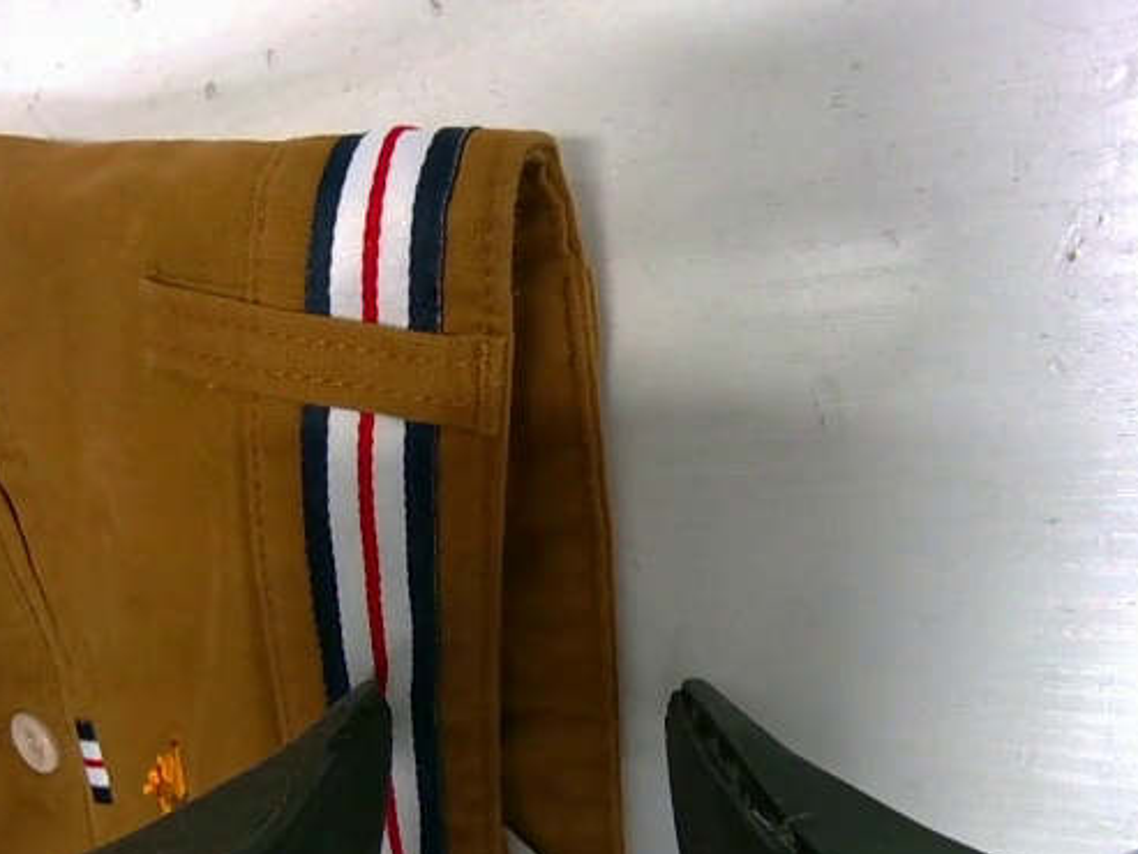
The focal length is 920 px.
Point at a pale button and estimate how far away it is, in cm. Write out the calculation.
Location: (31, 737)
Edges: (16, 715), (53, 770)
Apparent size = √((53 - 16)² + (770 - 715)²) = 66 px
Actual size ≈ 1.5 cm
Distance = focal length × actual size / apparent size = 920 × 1.5 / 66 = 20.9 cm
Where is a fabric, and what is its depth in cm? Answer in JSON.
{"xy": [185, 439], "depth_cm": 13.9}
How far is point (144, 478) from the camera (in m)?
0.151
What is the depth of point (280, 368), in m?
0.123
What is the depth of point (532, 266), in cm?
12.8
